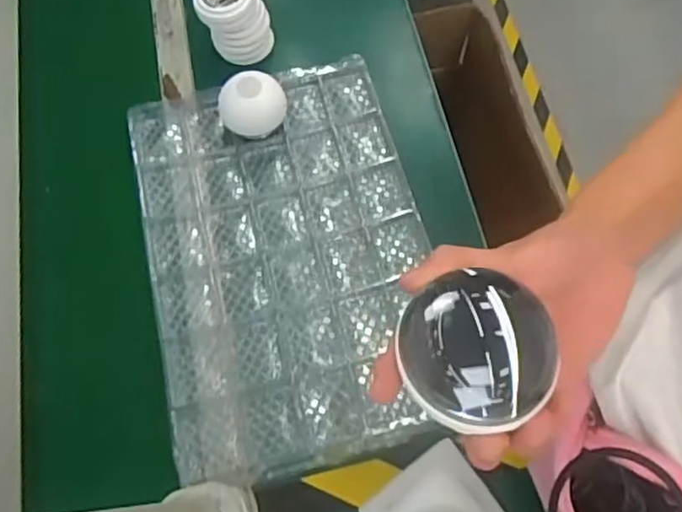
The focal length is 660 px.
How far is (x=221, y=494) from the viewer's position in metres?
0.55

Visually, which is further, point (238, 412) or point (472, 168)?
point (472, 168)

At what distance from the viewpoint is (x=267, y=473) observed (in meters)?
0.67

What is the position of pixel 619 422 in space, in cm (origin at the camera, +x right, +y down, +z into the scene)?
(17.8, 10.4, 43.6)

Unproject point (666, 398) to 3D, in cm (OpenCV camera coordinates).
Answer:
(20.7, 8.8, 43.2)

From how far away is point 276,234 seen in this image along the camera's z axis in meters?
0.77

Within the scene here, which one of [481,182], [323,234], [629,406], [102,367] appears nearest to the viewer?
[629,406]

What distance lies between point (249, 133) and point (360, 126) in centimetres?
13.9

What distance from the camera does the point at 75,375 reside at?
93.5cm

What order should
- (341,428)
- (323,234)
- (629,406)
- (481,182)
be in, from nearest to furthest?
(629,406)
(341,428)
(323,234)
(481,182)

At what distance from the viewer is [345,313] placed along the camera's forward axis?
0.73 meters

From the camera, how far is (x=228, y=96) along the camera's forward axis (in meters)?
0.76

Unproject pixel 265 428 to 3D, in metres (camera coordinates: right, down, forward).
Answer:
(-0.076, 0.170, 0.695)

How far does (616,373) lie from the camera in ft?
1.46

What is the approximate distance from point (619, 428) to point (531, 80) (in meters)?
1.47

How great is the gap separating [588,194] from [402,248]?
0.37 meters

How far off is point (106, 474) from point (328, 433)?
377mm

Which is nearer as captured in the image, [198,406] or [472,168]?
[198,406]

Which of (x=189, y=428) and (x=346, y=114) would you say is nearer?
(x=189, y=428)

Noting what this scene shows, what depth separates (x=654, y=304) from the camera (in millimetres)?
442

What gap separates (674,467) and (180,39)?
75.6 cm

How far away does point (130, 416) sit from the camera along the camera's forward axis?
0.95 m

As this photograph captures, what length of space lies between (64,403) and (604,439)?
0.72m
